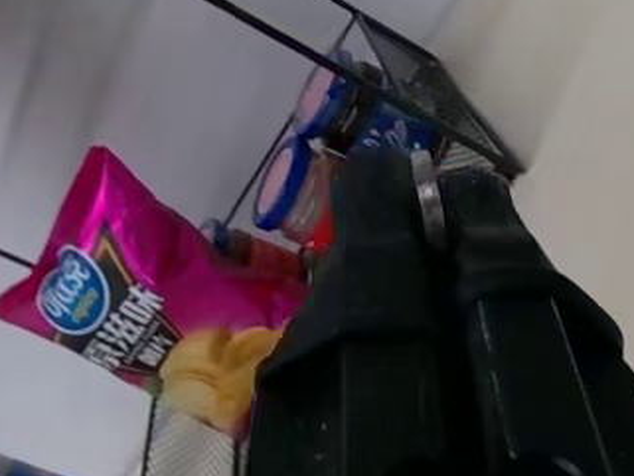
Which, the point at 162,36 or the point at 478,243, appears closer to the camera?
the point at 478,243

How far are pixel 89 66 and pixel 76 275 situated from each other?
197 mm

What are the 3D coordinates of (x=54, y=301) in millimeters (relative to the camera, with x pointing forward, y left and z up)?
(462, 152, -36)

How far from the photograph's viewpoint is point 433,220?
0.085 metres

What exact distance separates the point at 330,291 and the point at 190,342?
39.3 centimetres

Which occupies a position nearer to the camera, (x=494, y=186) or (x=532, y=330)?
(x=532, y=330)

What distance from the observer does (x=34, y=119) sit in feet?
1.954

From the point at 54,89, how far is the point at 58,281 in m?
0.192

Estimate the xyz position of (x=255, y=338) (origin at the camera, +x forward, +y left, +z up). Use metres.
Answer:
(0.459, 0.035, -0.057)

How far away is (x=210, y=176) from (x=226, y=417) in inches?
8.31

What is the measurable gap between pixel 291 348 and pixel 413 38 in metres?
0.533

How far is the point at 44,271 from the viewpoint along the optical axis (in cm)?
47.0

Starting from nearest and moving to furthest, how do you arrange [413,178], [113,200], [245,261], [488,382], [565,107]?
[488,382] < [413,178] < [565,107] < [113,200] < [245,261]

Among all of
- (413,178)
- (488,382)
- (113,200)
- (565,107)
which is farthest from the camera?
(113,200)

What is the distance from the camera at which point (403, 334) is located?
6.6 cm

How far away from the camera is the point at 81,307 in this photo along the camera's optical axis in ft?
1.494

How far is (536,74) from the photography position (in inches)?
16.25

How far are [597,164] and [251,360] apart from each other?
0.231 meters

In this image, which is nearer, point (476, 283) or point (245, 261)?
point (476, 283)

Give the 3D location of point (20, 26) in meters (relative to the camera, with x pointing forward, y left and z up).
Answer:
(0.556, 0.215, 0.153)

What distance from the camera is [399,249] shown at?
0.077 meters

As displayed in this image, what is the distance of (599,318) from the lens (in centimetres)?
7.1

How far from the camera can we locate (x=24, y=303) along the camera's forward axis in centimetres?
47.9
